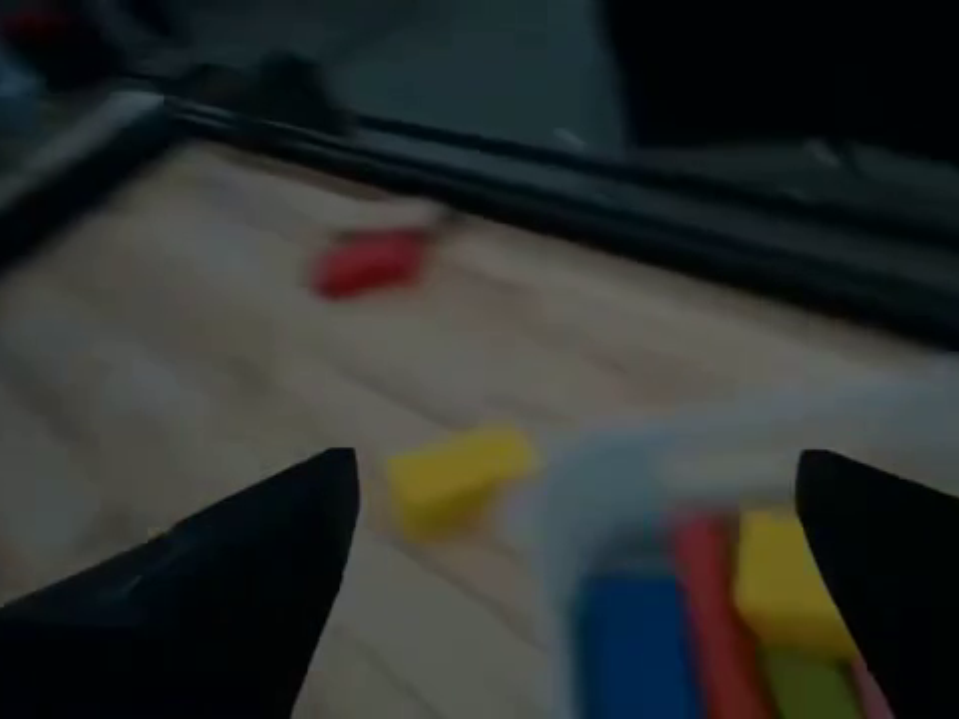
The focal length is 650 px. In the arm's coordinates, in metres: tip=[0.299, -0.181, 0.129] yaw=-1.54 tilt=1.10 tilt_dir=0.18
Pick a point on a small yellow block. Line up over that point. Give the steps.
Small yellow block: at (788, 610)
Going straight down, the gripper lands at: (660, 663)
Error right in the image: about 0.036 m
Error up in the image: about 0.006 m
Image right, in the arm's axes = (cos(yaw), sin(yaw)) = (cos(-1.54), sin(-1.54)) = (0.031, -1.000)
Image up, in the arm's axes = (-sin(yaw), cos(yaw)) = (1.000, 0.031)
Move = error right * image right + error up * image up = 0.036 * (0.031, -1.000) + 0.006 * (1.000, 0.031) = (0.007, -0.036) m
New position = tip + move = (0.299, -0.181) + (0.007, -0.036) = (0.306, -0.217) m
Length of the move = sqrt(0.007^2 + (-0.036)^2) = 0.037 m
Lined up to begin with (within 0.02 m)? 0.037 >= 0.02, so no
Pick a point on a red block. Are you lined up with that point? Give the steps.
Red block: at (370, 260)
Going straight down, the gripper lands at: (660, 663)
Error right in the image: about -0.137 m
Error up in the image: about 0.237 m
Image right, in the arm's axes = (cos(yaw), sin(yaw)) = (cos(-1.54), sin(-1.54)) = (0.031, -1.000)
Image up, in the arm's axes = (-sin(yaw), cos(yaw)) = (1.000, 0.031)
Move = error right * image right + error up * image up = -0.137 * (0.031, -1.000) + 0.237 * (1.000, 0.031) = (0.233, 0.144) m
New position = tip + move = (0.299, -0.181) + (0.233, 0.144) = (0.532, -0.037) m
Length of the move = sqrt(0.233^2 + 0.144^2) = 0.274 m
Lined up (within 0.02 m)? 0.274 >= 0.02, so no
